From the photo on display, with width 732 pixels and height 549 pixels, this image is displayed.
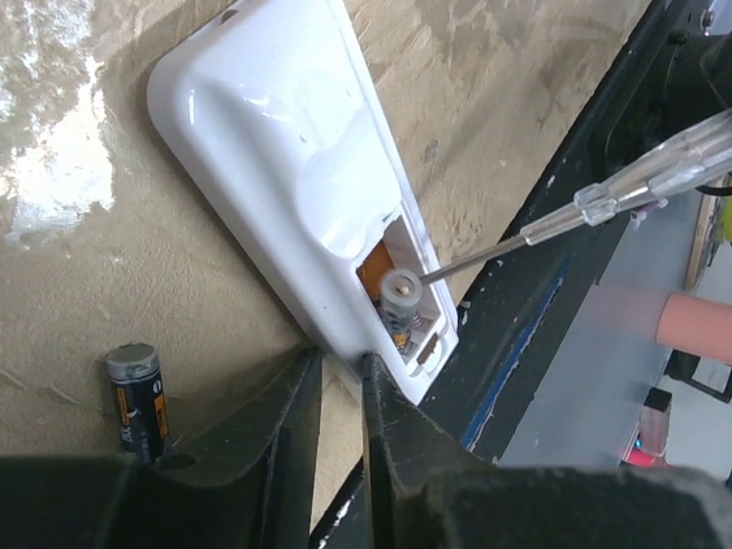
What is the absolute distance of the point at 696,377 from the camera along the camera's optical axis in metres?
2.006

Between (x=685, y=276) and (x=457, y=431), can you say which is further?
(x=685, y=276)

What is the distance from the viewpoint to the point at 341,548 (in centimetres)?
18.7

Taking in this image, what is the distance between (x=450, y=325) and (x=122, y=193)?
0.113 m

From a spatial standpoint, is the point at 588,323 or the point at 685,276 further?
the point at 685,276

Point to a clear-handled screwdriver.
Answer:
(646, 178)

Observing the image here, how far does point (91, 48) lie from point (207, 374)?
0.074 meters

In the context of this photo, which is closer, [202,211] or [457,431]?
[202,211]

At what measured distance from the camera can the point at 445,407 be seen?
221 mm

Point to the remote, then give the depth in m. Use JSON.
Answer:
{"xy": [289, 159], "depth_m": 0.103}

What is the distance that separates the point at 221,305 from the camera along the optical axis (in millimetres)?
123

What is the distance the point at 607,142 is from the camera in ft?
0.905

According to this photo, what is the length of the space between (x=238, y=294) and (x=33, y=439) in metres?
0.052

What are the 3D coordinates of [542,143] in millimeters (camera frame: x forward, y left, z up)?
(243, -85, 63)

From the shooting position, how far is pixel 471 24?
0.174 metres

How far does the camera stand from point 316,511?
0.574 ft

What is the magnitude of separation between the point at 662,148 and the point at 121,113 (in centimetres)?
11.8

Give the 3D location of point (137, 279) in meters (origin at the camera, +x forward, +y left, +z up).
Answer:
(0.105, 0.048, -0.001)

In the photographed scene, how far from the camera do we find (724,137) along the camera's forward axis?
0.361 feet
